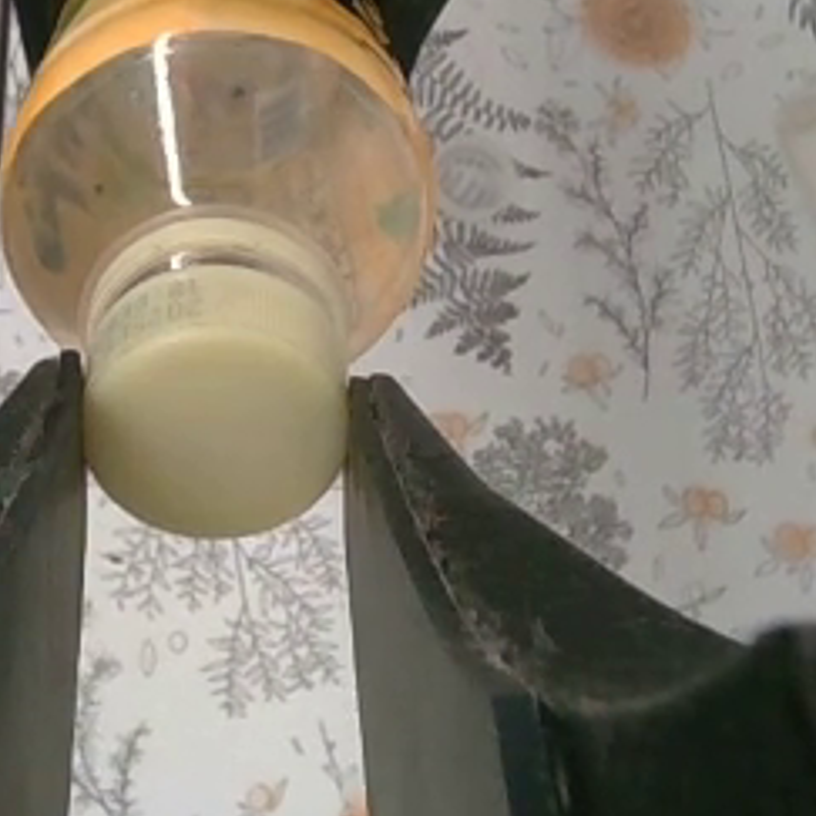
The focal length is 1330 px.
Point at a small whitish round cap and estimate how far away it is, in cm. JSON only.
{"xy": [213, 387], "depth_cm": 13.9}
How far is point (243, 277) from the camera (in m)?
0.144
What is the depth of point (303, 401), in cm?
14.0
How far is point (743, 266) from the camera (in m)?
0.510
